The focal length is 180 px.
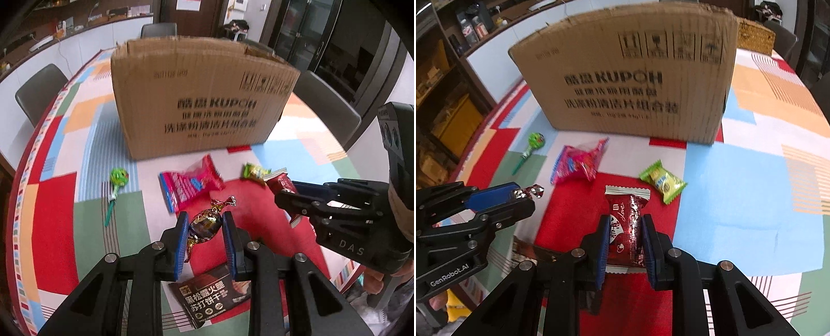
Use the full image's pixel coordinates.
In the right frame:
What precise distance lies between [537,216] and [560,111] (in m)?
0.137

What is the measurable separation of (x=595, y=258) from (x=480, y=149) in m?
0.401

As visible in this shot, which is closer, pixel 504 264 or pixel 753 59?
pixel 504 264

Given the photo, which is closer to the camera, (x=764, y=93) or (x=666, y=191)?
(x=666, y=191)

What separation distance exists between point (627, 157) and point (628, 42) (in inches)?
5.11

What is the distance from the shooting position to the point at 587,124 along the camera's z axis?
22.4 centimetres

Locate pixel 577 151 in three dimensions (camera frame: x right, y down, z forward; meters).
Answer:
(-0.053, -0.019, 0.198)

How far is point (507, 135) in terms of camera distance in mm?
297

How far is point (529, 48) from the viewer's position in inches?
5.18

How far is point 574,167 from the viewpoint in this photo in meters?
0.183

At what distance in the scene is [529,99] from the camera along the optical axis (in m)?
0.354

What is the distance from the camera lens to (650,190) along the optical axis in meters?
0.181

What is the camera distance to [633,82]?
0.149 m

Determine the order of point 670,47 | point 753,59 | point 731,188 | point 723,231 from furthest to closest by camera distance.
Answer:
1. point 753,59
2. point 731,188
3. point 723,231
4. point 670,47

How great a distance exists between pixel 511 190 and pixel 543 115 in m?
0.206

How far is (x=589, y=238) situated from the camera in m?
0.086

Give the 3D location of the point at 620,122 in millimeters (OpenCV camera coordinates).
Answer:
(-3, -54, 204)
